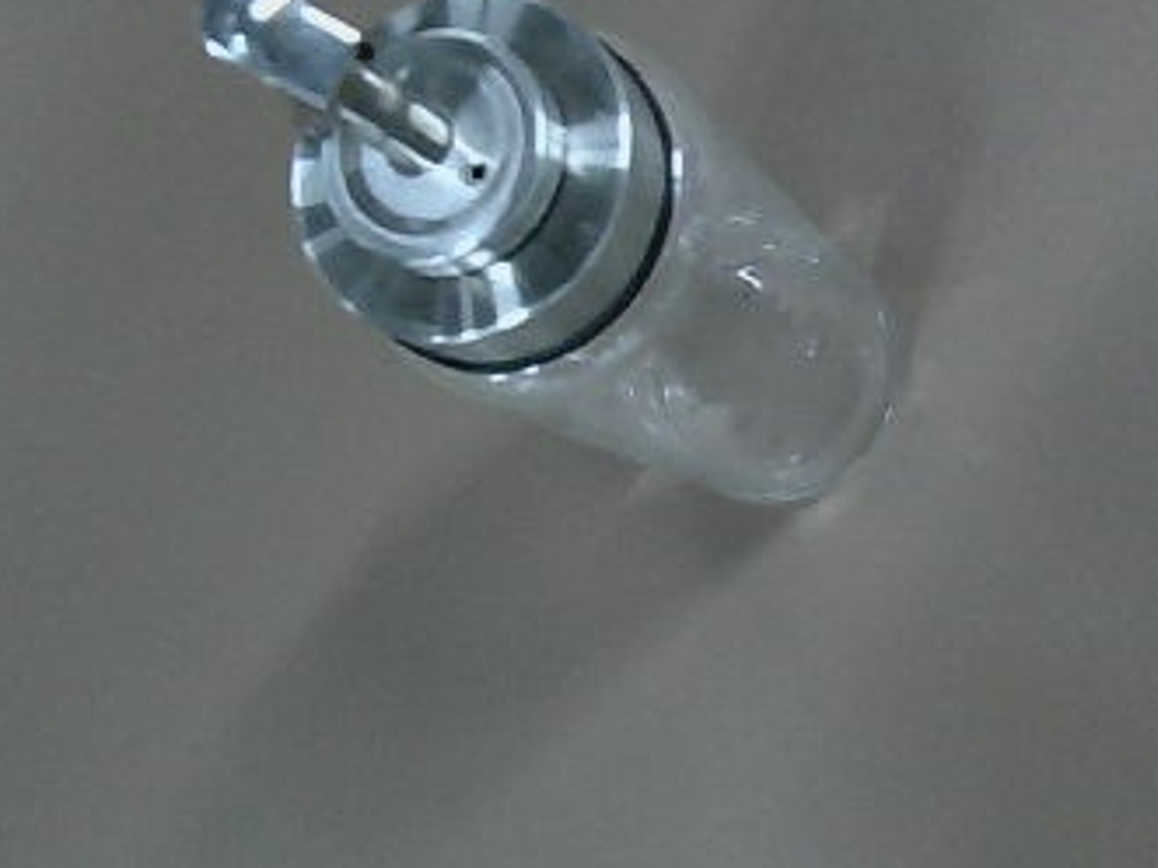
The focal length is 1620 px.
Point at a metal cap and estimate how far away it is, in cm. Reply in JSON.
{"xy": [477, 176], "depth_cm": 21.4}
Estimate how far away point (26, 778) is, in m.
0.418
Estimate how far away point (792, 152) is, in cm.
38.7
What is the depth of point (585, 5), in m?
0.406
